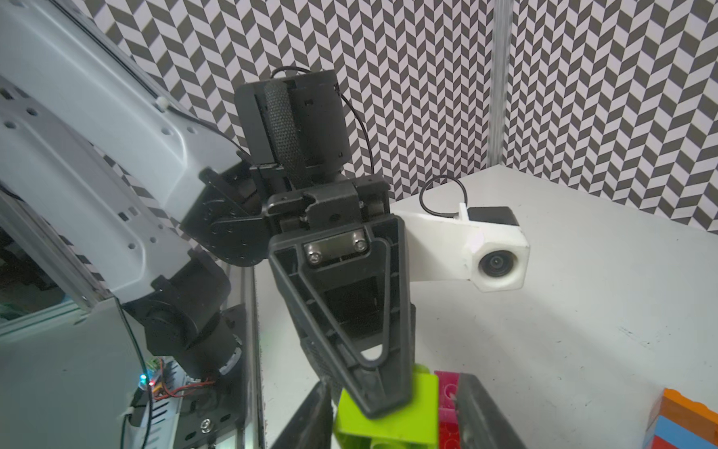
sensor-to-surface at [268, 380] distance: 32.9 centimetres
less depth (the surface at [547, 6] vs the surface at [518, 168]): The surface at [547, 6]
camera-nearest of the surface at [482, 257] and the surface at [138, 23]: The surface at [482, 257]
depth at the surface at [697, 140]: 38.9 centimetres
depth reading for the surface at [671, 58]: 39.6 centimetres
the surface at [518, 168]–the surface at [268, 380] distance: 74.2 centimetres
